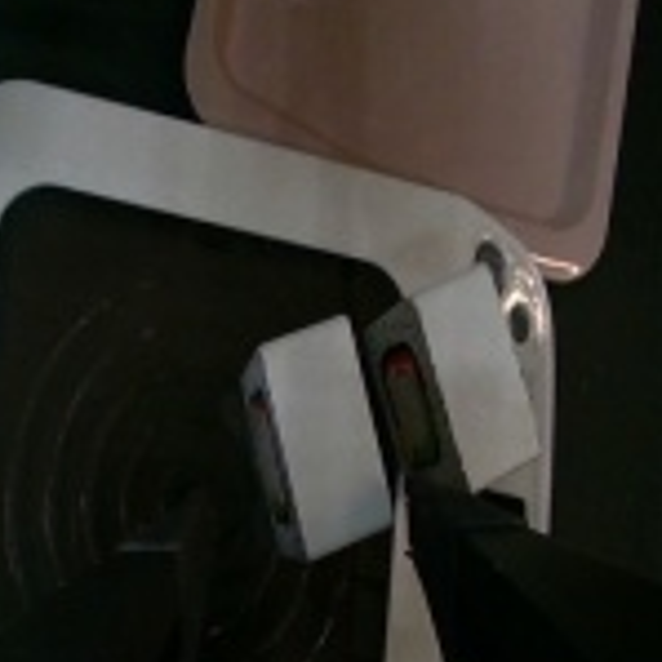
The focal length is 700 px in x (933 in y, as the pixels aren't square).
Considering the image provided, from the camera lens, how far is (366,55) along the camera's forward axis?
0.26 meters

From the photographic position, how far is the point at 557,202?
0.892 feet

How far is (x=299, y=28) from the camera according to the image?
0.25 meters

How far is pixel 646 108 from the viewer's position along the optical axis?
0.29 meters

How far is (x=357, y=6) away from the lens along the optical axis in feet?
0.85

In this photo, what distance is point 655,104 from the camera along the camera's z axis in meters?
0.29

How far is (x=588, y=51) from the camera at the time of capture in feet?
0.94

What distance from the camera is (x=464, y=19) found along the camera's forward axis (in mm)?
273
